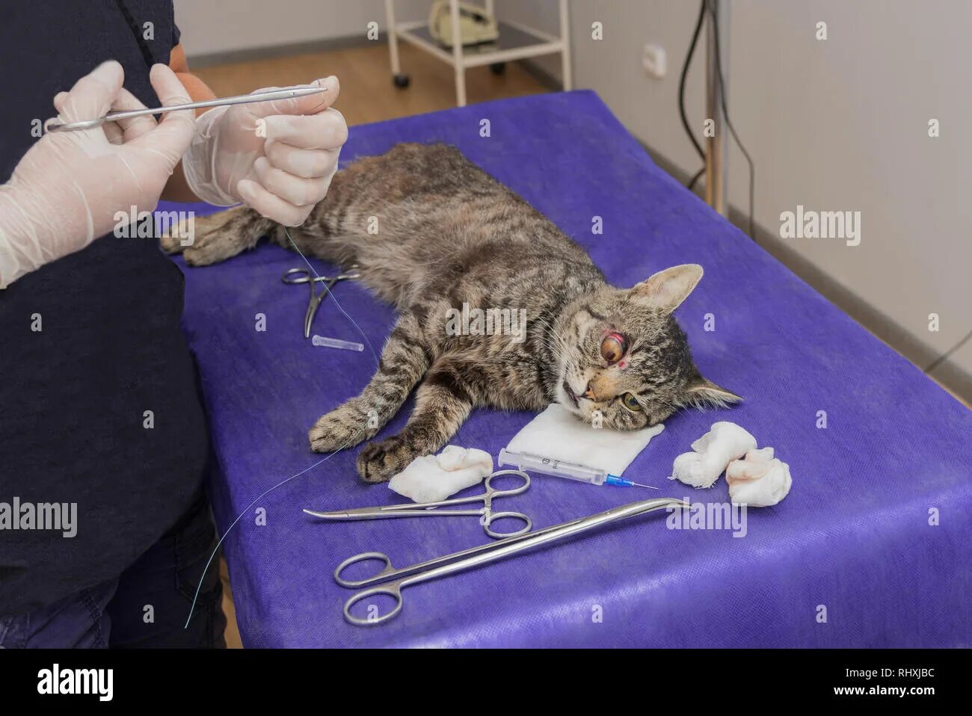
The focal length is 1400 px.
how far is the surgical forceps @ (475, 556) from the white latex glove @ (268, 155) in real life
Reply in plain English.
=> The distance of the white latex glove @ (268, 155) from the surgical forceps @ (475, 556) is about 298 mm.
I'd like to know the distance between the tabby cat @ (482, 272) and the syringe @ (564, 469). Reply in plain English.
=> The real-world distance between the tabby cat @ (482, 272) and the syringe @ (564, 469) is approximately 251 mm.
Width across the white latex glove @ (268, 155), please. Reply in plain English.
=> To fit around the white latex glove @ (268, 155), the fingers should spread 92 mm.
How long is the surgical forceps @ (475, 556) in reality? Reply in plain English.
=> The actual length of the surgical forceps @ (475, 556) is close to 228 mm.
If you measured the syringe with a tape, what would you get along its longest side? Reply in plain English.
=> Physically, the syringe is about 111 mm in length.
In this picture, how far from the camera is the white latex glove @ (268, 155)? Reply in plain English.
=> The camera is separated from the white latex glove @ (268, 155) by 935 mm.
